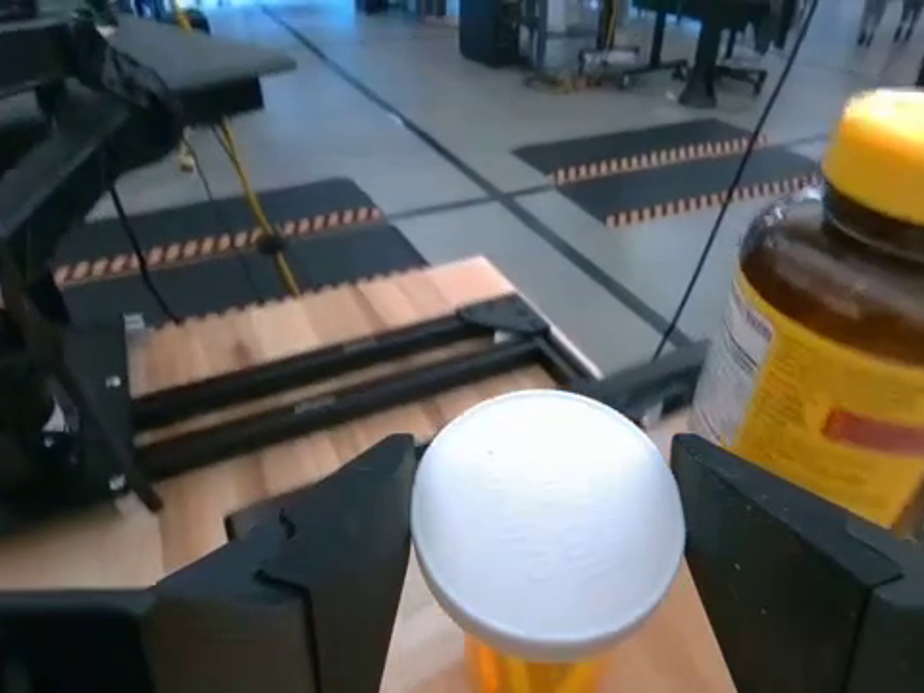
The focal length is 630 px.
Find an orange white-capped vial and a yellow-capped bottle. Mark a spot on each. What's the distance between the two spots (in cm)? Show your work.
Orange white-capped vial: pixel (549, 511), depth ≈ 9.9 cm
Yellow-capped bottle: pixel (911, 289), depth ≈ 13.5 cm
Offset in the image plane ≈ 9.1 cm
Depth offset = 13.5 − 9.9 = 3.6 cm
Straight-line distance = √(offset in the image plane² + depth offset²) = √(9.1² + 3.6²) = 9.8 cm
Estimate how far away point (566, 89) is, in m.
4.388
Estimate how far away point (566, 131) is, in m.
3.689
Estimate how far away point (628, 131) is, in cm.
371.1
